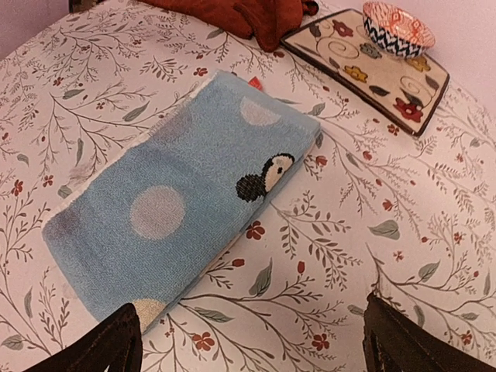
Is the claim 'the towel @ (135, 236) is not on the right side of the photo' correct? yes
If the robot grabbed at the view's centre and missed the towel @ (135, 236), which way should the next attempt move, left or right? left
